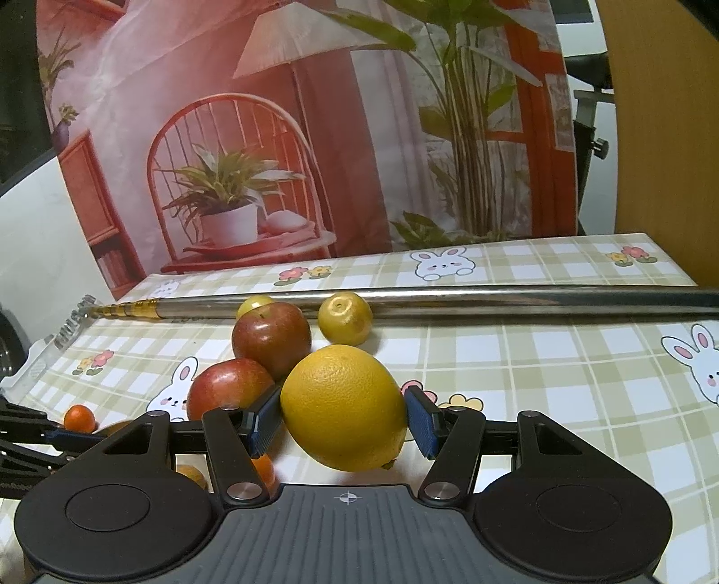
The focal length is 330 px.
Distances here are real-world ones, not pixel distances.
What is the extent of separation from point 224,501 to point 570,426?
206mm

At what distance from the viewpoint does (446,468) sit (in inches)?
2.60

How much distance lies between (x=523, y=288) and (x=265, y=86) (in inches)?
22.00

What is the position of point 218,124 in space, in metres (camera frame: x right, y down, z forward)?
(-0.252, -0.378, 0.559)

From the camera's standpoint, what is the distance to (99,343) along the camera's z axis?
16.76 inches

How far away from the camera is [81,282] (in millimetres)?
1091

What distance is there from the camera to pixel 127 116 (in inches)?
21.67

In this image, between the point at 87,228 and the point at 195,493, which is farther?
the point at 87,228

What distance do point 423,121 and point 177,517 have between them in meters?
0.617

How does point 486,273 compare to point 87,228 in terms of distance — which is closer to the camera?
point 486,273

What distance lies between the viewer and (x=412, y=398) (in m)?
0.122

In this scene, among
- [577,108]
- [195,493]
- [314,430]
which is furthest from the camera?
[577,108]

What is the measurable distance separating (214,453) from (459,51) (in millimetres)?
633

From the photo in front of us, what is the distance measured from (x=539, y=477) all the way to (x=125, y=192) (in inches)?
35.74

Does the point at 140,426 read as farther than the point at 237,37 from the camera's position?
No

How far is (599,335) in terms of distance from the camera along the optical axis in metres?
0.221

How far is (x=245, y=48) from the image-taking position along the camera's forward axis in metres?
0.461

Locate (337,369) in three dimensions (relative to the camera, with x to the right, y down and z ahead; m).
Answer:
(-0.003, 0.021, 0.126)

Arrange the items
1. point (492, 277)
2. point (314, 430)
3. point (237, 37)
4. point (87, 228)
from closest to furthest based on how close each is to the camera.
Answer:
point (314, 430) → point (492, 277) → point (237, 37) → point (87, 228)

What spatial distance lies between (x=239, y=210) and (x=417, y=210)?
368 mm

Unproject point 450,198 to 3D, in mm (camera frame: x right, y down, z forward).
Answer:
(196, -216, 580)

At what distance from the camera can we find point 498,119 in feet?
1.552

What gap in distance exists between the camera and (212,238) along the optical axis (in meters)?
0.715
